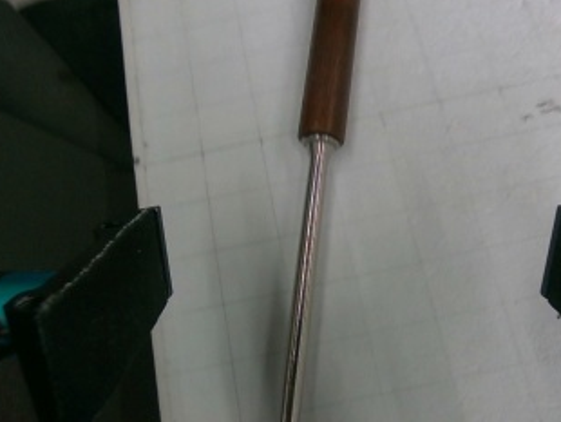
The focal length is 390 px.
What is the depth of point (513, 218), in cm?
14.2
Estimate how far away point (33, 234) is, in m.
0.171
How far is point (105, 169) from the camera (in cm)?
19.9
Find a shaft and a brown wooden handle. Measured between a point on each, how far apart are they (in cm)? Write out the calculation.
Shaft: pixel (323, 143), depth ≈ 14.4 cm
Brown wooden handle: pixel (335, 24), depth ≈ 15.0 cm
Offset across the image ≈ 4.7 cm
Depth offset = 15.0 - 14.4 = 0.6 cm
Straight-line distance = sqrt(offset across the image^2 + depth offset^2) = sqrt(4.7^2 + 0.6^2) = 4.7 cm
